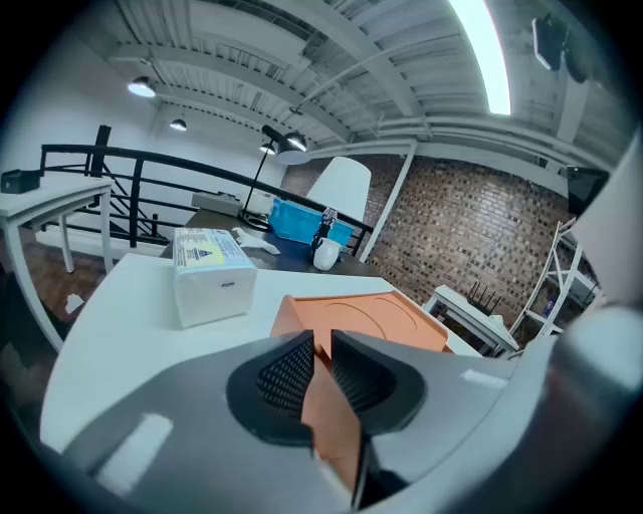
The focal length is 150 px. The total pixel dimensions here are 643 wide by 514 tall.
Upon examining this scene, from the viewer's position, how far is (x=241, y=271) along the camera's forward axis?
16.4 centimetres

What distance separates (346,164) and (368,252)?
1.949m

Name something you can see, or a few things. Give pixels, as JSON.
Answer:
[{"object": "brick wall", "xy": [472, 232]}]

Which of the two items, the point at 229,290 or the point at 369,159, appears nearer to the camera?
the point at 229,290

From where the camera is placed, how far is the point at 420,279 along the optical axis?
66.48 inches

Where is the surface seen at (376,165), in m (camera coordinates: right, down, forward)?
(0.982, -1.676, 2.412)

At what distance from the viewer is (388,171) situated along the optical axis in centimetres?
221.9

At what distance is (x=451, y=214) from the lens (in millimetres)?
1480

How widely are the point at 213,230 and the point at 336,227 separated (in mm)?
600

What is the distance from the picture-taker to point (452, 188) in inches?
57.91

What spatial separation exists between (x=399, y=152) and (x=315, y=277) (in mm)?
2759

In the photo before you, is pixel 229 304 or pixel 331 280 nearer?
pixel 229 304

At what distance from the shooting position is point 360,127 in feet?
8.321

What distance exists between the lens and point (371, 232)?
2.283m

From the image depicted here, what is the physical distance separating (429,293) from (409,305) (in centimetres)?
176.6

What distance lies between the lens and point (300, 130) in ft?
11.061

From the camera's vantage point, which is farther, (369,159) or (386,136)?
(369,159)

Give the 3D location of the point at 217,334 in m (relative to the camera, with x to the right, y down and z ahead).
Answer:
(-0.126, 0.094, 0.151)
